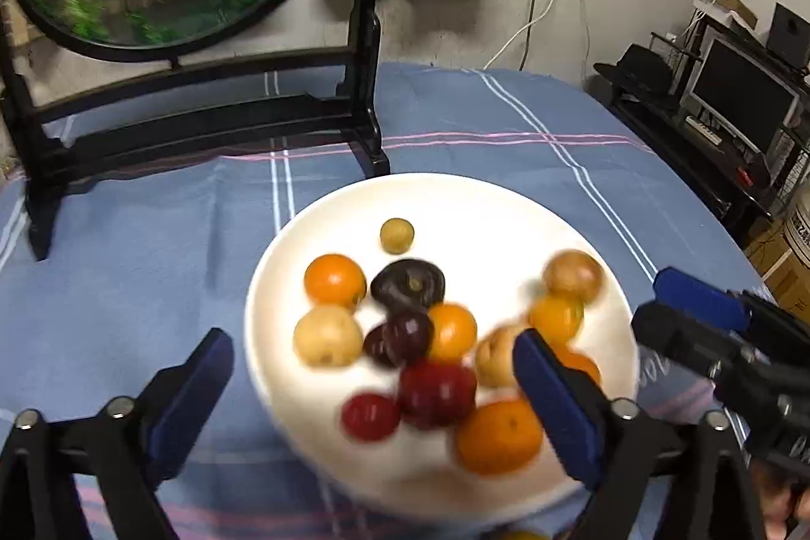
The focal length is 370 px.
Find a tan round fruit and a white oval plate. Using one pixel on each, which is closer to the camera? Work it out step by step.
Tan round fruit: at (329, 339), depth ≈ 19.2 cm
White oval plate: at (491, 238), depth ≈ 28.6 cm
Depths: 19.2 < 28.6
Closer to the camera: tan round fruit
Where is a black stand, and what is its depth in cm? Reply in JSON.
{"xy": [53, 166], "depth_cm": 26.7}
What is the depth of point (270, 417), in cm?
18.4
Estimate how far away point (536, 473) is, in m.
0.150
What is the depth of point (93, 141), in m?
0.277
